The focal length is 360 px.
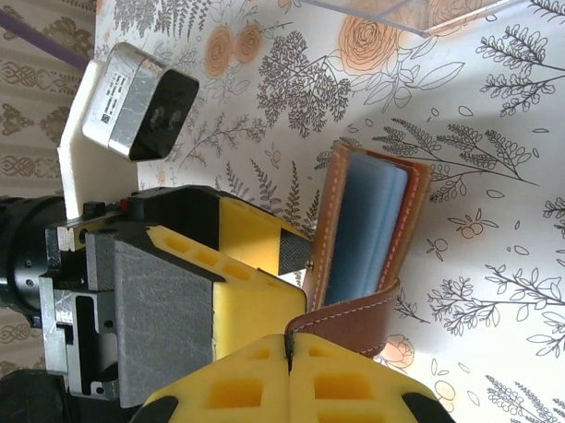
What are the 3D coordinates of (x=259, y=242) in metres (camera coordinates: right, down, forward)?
(-0.013, 0.018, 0.210)

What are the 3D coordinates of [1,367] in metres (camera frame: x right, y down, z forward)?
(-0.462, 0.256, 0.585)

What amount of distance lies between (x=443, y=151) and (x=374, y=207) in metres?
0.049

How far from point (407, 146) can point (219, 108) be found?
6.70 inches

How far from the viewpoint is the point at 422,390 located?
62 mm

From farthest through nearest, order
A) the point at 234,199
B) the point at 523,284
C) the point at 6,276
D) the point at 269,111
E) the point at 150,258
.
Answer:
1. the point at 269,111
2. the point at 234,199
3. the point at 6,276
4. the point at 523,284
5. the point at 150,258

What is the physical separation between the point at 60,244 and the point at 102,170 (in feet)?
0.141

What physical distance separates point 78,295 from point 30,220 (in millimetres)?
65

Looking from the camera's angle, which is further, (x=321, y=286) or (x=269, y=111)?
(x=269, y=111)

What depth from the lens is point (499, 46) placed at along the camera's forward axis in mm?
141

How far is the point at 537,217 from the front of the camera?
132 millimetres

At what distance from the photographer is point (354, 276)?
14.3cm

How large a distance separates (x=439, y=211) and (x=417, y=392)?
0.367 feet

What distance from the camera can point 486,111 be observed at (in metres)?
0.144

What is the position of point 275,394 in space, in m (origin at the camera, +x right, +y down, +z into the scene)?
(-0.001, 0.032, 0.062)

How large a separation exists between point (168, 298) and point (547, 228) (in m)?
0.135

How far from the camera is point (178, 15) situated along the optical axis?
0.342 m

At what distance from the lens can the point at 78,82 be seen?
1.975ft

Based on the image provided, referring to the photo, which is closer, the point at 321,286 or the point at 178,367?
the point at 178,367

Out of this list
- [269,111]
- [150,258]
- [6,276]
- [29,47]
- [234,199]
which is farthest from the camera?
[29,47]

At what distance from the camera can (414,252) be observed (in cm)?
16.7

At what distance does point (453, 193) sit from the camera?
15.4cm
